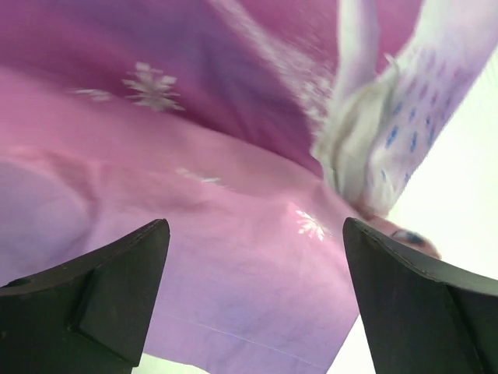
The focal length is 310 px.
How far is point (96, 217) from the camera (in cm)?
24.9
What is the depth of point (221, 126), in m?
0.22
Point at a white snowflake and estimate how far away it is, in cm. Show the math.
Position in the image: (152, 86)
Edge pixels: (147, 105), (163, 75)
Apparent size = √((163 - 147)² + (105 - 75)²) = 34 px
Real size ≈ 2.5 cm
Depth = focal length × real size / apparent size = 310 × 2.5 / 34 = 22.8 cm
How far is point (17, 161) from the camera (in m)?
0.24
